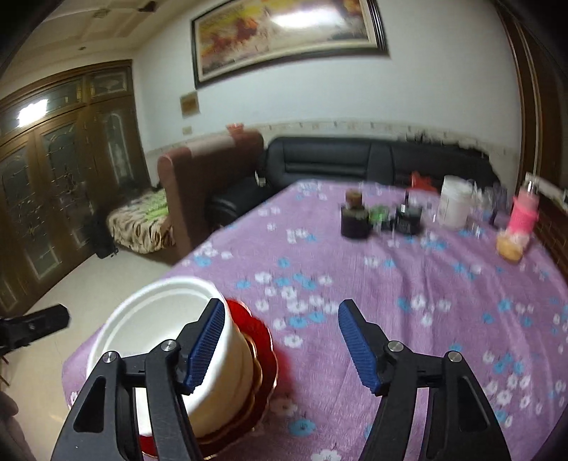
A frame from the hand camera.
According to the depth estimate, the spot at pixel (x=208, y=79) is 166 centimeters from the camera.
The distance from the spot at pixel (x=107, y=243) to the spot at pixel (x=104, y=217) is 38 centimeters.
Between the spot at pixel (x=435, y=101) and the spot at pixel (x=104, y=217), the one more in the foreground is the spot at pixel (x=435, y=101).
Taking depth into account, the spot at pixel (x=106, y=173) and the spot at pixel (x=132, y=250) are 121 centimeters apart.
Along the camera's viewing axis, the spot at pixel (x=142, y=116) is 227 centimeters out.
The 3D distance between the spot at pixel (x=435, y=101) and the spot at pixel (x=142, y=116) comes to 347 centimeters.
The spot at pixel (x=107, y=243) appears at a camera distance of 199 centimeters.
